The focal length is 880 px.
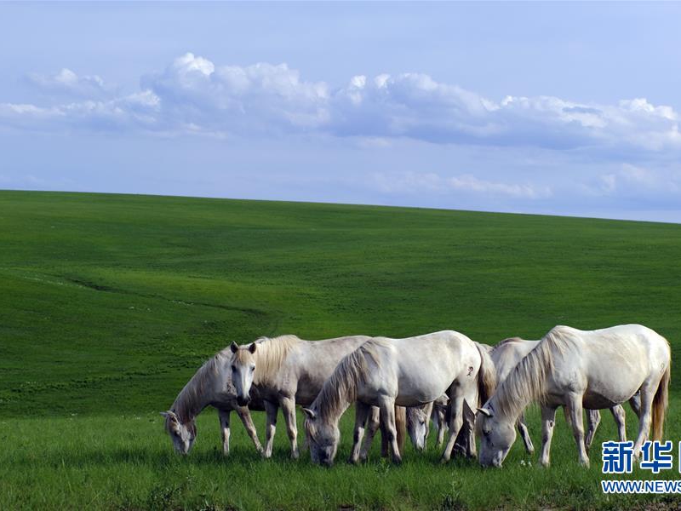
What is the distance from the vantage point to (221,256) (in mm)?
67317

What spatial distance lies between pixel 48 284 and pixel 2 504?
39.3 metres

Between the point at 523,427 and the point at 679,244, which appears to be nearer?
the point at 523,427

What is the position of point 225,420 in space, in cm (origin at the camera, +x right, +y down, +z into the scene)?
(-211, 301, 1608)

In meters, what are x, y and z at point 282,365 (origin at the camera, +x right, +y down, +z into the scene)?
(-1.02, 1.92, 15.34)

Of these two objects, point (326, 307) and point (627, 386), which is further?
point (326, 307)

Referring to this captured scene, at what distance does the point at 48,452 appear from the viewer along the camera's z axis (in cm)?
1614

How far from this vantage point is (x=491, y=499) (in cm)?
1129

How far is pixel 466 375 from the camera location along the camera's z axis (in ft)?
48.6

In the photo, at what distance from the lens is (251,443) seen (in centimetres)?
1738

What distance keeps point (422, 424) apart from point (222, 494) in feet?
19.0

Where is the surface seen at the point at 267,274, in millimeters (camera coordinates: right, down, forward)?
(-4880, 1286, 58947)

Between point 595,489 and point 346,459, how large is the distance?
14.5ft

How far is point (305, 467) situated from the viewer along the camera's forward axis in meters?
13.3

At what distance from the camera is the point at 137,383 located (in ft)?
109

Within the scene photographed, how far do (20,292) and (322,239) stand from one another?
35.6m

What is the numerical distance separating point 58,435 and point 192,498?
988 cm

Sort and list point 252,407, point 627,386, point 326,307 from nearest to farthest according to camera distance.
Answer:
point 627,386, point 252,407, point 326,307

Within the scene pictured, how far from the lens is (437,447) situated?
53.6 feet

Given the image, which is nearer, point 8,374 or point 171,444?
point 171,444

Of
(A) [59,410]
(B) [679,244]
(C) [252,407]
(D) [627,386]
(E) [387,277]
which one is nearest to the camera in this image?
(D) [627,386]

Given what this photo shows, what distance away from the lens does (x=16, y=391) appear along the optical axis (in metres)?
31.8

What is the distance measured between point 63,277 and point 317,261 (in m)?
18.3
